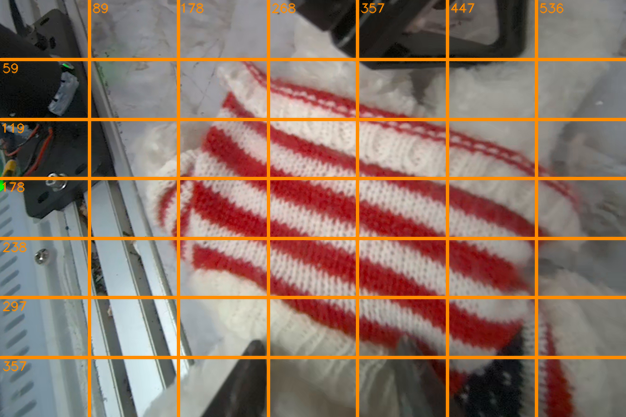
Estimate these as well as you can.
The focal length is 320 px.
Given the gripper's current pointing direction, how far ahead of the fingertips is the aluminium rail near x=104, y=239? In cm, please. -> About 12.1 centimetres
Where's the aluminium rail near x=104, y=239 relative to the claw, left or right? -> Left
